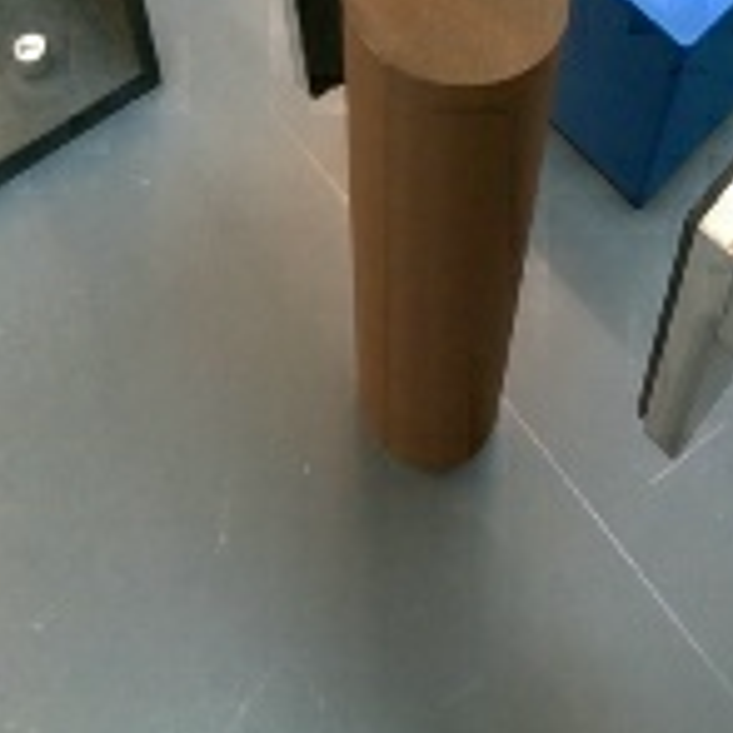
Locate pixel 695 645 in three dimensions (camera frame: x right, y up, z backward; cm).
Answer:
(8.1, -5.2, -18.4)

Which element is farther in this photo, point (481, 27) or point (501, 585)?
point (501, 585)

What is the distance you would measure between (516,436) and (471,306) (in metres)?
0.056

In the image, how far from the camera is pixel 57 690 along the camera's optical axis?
18.6 cm

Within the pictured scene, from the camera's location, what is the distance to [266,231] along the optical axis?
24.0cm

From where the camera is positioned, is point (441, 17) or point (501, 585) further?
point (501, 585)

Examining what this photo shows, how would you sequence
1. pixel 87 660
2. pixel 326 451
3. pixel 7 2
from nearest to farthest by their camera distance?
pixel 87 660 < pixel 326 451 < pixel 7 2

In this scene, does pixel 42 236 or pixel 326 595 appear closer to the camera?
pixel 326 595

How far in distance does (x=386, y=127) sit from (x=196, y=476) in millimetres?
102

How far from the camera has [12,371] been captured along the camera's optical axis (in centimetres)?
22.2

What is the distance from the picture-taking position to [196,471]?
0.683 ft

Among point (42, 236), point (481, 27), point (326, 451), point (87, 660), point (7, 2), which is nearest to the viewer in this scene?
point (481, 27)

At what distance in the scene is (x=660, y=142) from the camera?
0.224 metres

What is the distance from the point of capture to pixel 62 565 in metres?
0.199

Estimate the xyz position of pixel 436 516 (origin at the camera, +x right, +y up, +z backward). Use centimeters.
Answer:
(1.8, -2.9, -20.1)

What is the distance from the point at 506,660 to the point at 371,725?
34 mm

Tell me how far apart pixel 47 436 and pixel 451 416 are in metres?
0.107

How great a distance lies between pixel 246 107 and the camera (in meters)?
0.263

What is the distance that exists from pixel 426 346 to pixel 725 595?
93 millimetres

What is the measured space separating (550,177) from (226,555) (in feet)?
0.440

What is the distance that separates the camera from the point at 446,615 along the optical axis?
0.623 feet

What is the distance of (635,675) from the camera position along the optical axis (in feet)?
0.597

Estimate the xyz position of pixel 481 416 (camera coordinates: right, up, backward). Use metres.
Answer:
(0.029, -0.009, -0.196)
